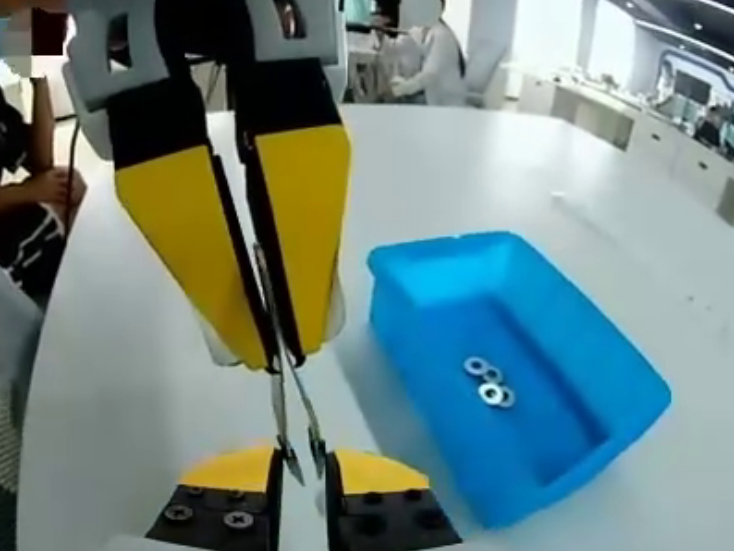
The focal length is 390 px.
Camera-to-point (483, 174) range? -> Roughly 20.0 inches.
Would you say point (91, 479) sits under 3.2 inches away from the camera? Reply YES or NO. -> NO.
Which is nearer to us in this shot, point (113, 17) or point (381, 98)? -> Point (113, 17).
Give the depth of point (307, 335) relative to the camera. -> Roughly 2.9 inches.
